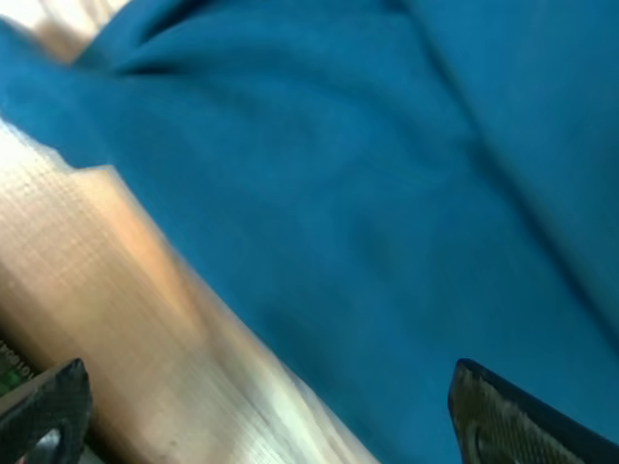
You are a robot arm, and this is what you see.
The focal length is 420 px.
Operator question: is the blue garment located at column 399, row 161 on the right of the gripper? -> yes
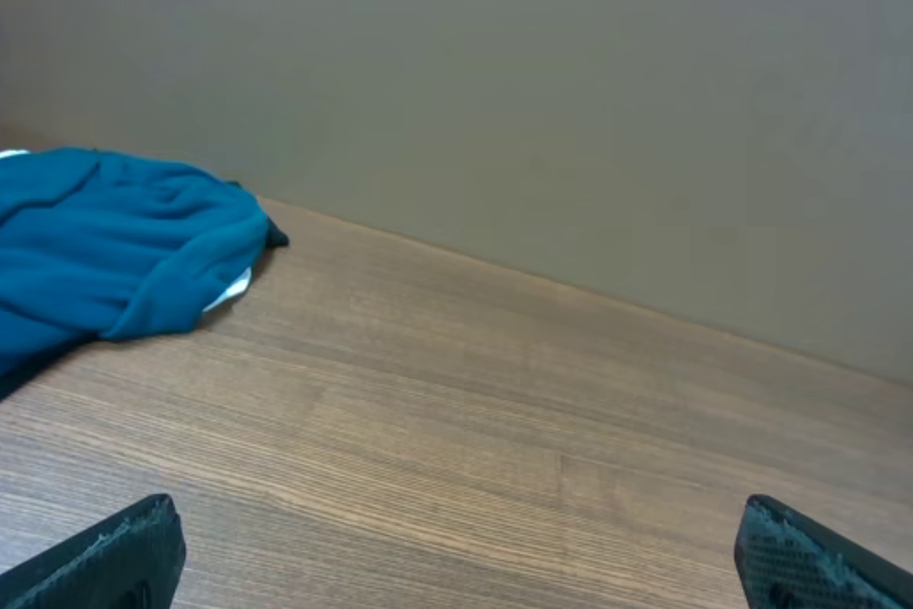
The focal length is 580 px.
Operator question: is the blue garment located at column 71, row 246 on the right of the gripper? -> no
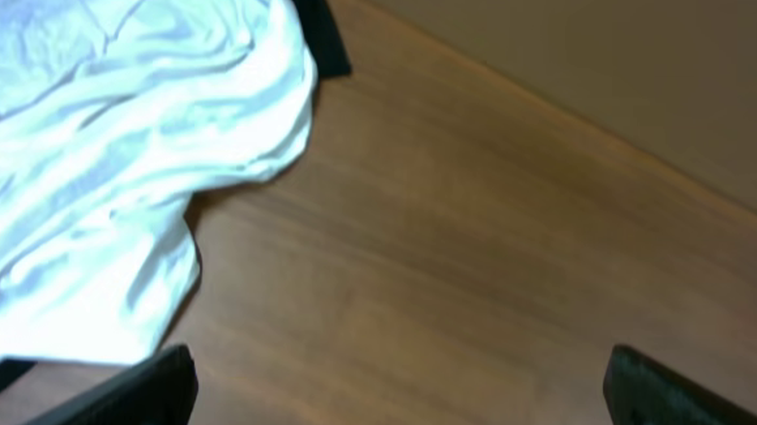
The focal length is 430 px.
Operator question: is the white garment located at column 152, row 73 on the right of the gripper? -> no
